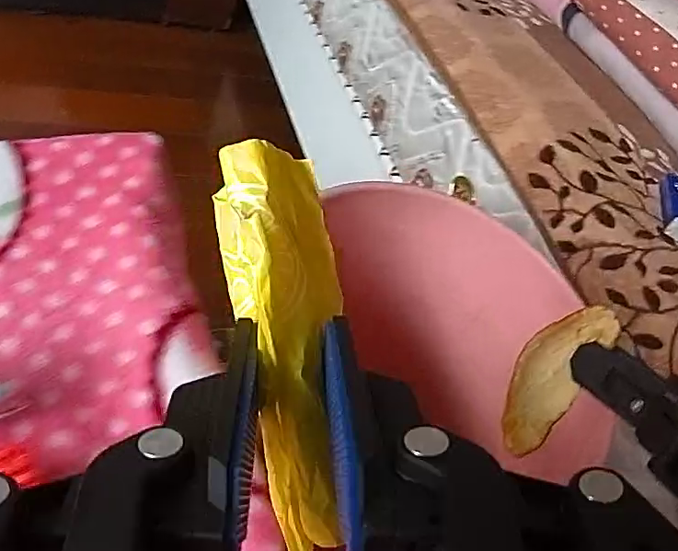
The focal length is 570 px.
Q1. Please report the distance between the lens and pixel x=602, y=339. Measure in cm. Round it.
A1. approx. 22 centimetres

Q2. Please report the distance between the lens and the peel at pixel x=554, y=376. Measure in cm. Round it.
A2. approx. 22 centimetres

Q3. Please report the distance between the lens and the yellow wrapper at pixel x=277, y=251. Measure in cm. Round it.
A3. approx. 12 centimetres

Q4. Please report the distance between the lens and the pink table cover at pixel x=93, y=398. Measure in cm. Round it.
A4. approx. 23 centimetres

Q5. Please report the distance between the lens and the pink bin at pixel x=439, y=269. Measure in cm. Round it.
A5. approx. 40 centimetres

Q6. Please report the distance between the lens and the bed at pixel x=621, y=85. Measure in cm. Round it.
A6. approx. 68 centimetres

